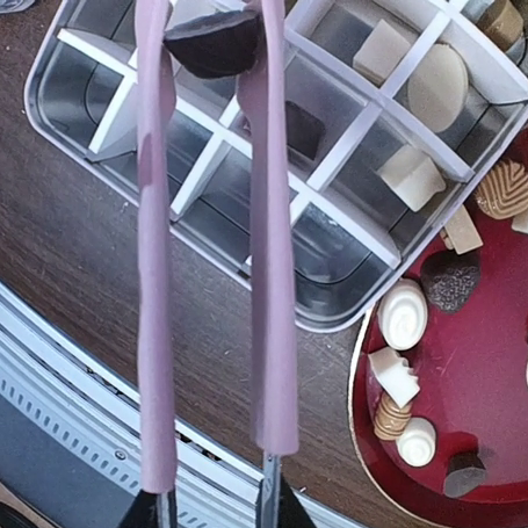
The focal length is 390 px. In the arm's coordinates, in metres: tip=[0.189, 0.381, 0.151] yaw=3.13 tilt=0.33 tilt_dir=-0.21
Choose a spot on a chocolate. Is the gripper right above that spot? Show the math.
Chocolate: pixel (450, 275)
Spot straight below the gripper: (294, 293)
Gap right in the picture ~ 0.080 m
Gap up in the picture ~ 0.024 m
Picture right, in the arm's axes = (cos(yaw), sin(yaw)) = (cos(3.13), sin(3.13)) = (-1.000, 0.012)
Picture up, in the arm's axes = (-sin(yaw), cos(yaw)) = (-0.012, -1.000)
Move = gap right * picture right + gap up * picture up = 0.080 * (-1.000, 0.012) + 0.024 * (-0.012, -1.000) = (-0.080, -0.023) m
Goal = tip + move = (0.189, 0.381) + (-0.080, -0.023) = (0.109, 0.358) m
Length of the move = sqrt((-0.080)**2 + (-0.023)**2) = 0.083 m
Lined up (within 0.02 m)? 0.083 >= 0.02, so no
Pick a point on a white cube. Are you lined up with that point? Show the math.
White cube: pixel (411, 174)
Spot straight below the gripper: (294, 293)
Gap right in the picture ~ 0.050 m
Gap up in the picture ~ 0.071 m
Picture right, in the arm's axes = (cos(yaw), sin(yaw)) = (cos(3.13), sin(3.13)) = (-1.000, 0.012)
Picture up, in the arm's axes = (-sin(yaw), cos(yaw)) = (-0.012, -1.000)
Move = gap right * picture right + gap up * picture up = 0.050 * (-1.000, 0.012) + 0.071 * (-0.012, -1.000) = (-0.051, -0.070) m
Goal = tip + move = (0.189, 0.381) + (-0.051, -0.070) = (0.138, 0.311) m
Length of the move = sqrt((-0.051)**2 + (-0.070)**2) = 0.087 m
Lined up (within 0.02 m)? 0.087 >= 0.02, so no
